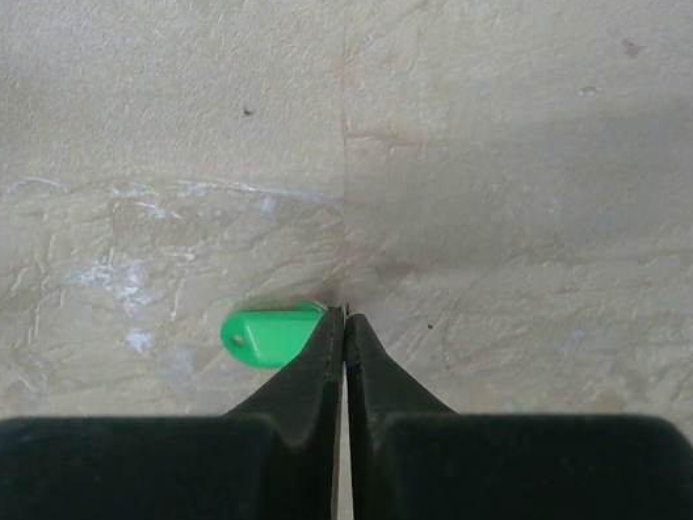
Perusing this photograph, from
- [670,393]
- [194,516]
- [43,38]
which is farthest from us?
[670,393]

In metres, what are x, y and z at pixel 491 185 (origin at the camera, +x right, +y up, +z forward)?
(0.044, 0.022, 0.156)

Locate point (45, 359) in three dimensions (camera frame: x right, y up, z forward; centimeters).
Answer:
(-10.6, -3.5, 18.0)

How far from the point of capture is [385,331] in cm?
17.7

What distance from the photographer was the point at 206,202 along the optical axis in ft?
0.517

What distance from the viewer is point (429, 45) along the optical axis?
0.459ft

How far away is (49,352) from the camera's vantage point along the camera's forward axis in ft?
0.587

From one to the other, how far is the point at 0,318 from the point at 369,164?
0.134 metres

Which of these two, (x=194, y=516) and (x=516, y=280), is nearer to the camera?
(x=194, y=516)

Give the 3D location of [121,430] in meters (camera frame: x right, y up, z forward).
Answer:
(-0.015, -0.011, 0.034)

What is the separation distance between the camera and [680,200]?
6.25 inches

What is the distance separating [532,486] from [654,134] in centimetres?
15.2

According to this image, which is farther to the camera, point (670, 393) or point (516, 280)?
point (670, 393)

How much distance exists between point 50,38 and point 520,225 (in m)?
0.144

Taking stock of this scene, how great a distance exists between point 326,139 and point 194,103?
0.125 ft

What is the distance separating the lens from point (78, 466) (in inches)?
1.27

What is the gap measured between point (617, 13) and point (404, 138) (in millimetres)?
65

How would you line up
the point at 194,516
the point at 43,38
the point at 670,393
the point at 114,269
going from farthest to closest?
the point at 670,393
the point at 114,269
the point at 43,38
the point at 194,516

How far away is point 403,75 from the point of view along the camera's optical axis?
0.470 ft

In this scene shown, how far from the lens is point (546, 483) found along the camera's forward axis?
31 millimetres

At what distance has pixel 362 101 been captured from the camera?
146 millimetres

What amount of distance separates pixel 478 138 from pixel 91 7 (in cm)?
11.0

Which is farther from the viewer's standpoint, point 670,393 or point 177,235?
point 670,393
